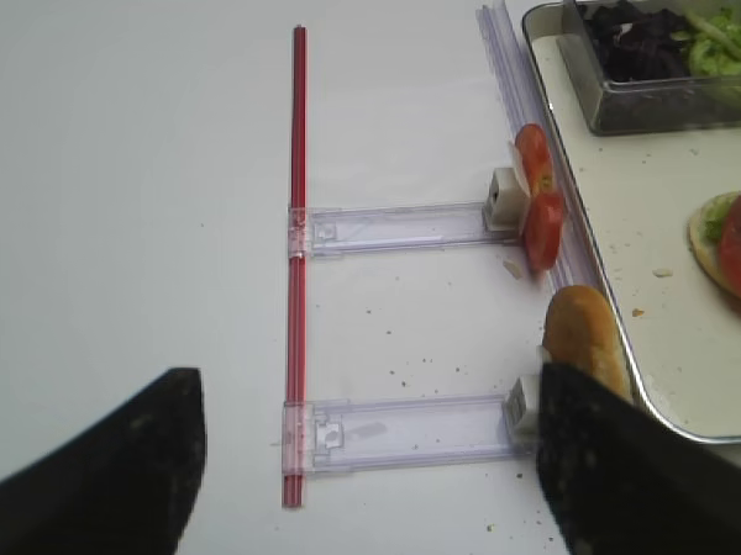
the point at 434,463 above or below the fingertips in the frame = below
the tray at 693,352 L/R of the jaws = right
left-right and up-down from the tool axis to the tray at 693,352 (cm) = 19 right and 10 down
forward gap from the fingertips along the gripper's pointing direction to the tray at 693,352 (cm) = 20
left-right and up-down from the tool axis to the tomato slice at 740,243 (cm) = 22 right and 5 down
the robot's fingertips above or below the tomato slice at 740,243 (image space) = below
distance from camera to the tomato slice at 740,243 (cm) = 36
